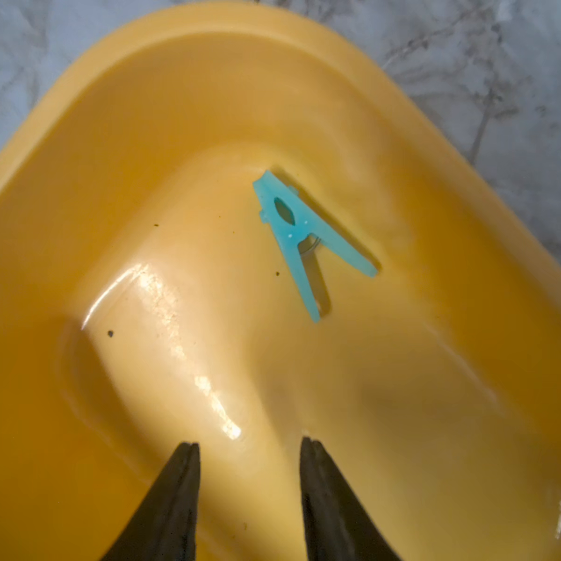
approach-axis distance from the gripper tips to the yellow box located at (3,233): 13 mm.
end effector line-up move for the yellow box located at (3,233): 64 mm to the left, 62 mm up.
